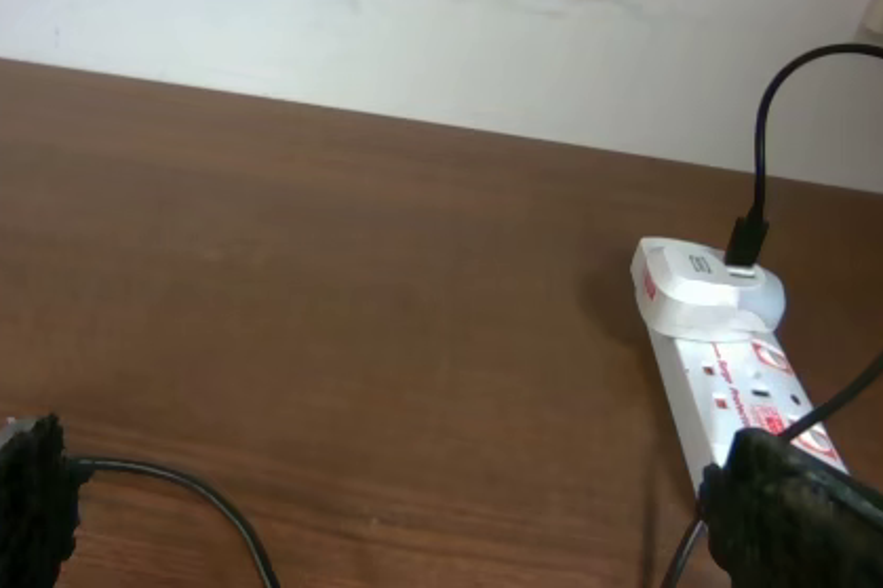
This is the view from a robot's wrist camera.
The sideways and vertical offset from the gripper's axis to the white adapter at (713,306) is 15.7 centimeters right and 11.9 centimeters down.
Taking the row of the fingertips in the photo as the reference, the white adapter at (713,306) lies above it.
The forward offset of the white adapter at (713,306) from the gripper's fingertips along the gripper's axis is 22.4 centimeters.
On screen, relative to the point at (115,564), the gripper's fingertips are higher.
